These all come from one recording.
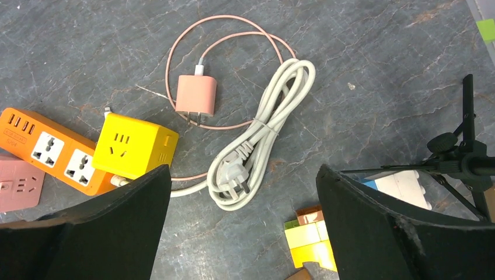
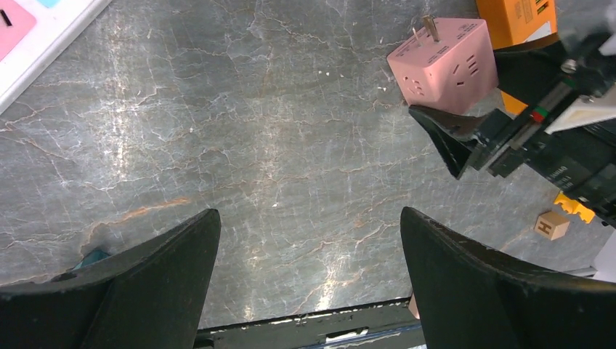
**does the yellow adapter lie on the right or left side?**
Right

